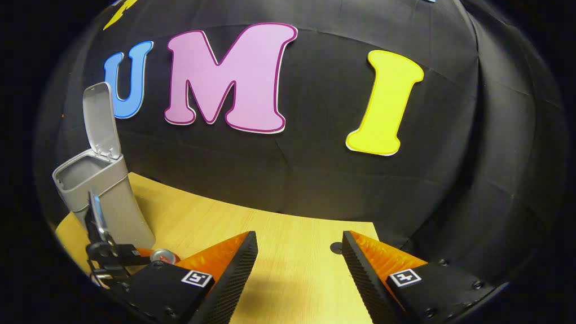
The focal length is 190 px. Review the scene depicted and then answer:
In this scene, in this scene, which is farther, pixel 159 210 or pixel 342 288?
pixel 159 210

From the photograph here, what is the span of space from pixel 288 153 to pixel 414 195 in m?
0.459

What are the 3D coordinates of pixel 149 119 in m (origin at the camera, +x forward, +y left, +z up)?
(0.436, 0.453, 0.152)

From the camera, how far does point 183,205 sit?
0.568m

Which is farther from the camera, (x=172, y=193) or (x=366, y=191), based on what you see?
(x=172, y=193)

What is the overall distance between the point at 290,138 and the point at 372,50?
31.8 centimetres

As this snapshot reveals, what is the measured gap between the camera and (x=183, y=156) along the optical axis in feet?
1.683

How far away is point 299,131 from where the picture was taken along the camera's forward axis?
0.424m

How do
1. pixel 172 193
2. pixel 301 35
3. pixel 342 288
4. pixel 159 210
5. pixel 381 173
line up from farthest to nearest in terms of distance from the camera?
pixel 172 193
pixel 159 210
pixel 381 173
pixel 342 288
pixel 301 35

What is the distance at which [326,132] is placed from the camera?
419mm

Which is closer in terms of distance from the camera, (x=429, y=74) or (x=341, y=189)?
(x=429, y=74)

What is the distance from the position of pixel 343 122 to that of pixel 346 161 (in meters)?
0.121

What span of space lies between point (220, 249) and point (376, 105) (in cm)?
42.6

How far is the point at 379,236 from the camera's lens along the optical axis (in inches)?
24.57

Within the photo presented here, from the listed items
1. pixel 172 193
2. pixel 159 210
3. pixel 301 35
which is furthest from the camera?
pixel 172 193

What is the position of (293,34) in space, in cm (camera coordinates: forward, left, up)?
(29.6, -0.7, 31.5)

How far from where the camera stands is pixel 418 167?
442mm

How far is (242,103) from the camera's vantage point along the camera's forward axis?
393 mm

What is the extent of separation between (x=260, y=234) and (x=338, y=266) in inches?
10.13

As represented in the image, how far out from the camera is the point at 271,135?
43.7 cm

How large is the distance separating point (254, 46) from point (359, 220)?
2.259 feet

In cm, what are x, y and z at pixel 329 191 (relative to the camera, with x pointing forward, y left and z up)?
(52.3, -12.5, -10.1)

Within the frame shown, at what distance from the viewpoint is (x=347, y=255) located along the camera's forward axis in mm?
118
